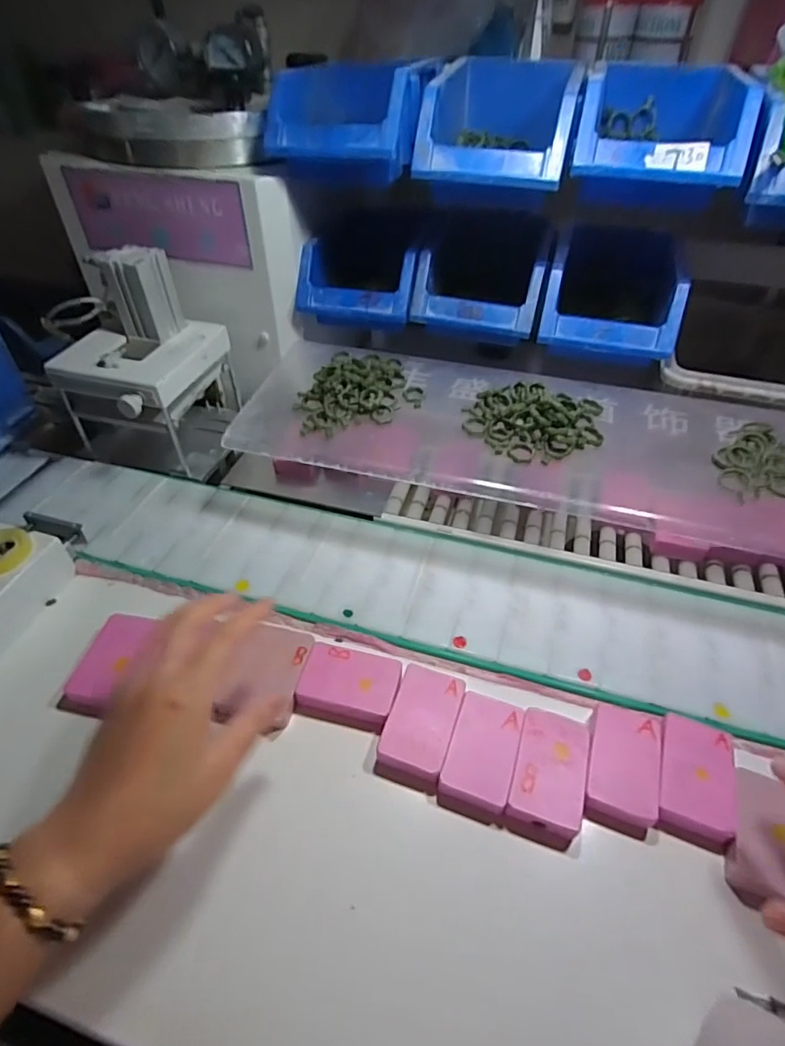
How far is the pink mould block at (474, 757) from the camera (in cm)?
36.0
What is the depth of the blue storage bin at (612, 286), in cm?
55.1
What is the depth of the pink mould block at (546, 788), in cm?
35.5
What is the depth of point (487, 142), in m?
0.45
